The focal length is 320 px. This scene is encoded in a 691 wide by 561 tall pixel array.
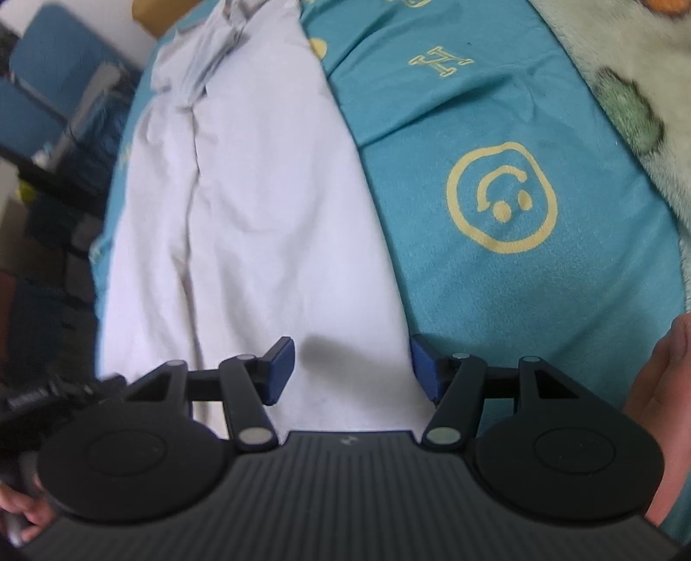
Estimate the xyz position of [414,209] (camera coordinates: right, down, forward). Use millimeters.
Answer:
(38, -34, 186)

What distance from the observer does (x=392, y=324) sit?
0.527 feet

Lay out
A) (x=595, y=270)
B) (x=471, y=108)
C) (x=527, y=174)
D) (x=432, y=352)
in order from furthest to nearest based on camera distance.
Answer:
(x=471, y=108) > (x=527, y=174) > (x=595, y=270) > (x=432, y=352)

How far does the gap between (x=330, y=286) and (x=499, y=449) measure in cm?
13.7

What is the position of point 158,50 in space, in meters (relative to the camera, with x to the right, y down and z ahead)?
(-0.504, -0.569, 0.582)

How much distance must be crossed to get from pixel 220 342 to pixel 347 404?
0.341ft

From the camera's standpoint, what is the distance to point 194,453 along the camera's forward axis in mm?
48

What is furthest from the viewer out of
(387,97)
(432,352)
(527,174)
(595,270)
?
(387,97)

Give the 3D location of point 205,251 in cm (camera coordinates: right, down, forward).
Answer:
(-11.5, -1.2, 23.5)

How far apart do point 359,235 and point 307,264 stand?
35 mm

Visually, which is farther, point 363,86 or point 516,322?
point 363,86

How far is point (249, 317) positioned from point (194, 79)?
13.65 inches

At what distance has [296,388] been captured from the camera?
0.171 metres

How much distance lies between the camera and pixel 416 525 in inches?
1.41

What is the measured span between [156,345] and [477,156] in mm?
277

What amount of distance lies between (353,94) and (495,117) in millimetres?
115

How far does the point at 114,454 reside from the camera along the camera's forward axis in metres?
0.041

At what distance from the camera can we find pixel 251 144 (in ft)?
0.783

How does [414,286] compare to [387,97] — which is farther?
[387,97]

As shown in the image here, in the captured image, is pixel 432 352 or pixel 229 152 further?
pixel 229 152

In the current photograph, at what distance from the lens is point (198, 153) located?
0.943 feet

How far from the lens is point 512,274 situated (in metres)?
0.156

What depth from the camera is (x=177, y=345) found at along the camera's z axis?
0.217m
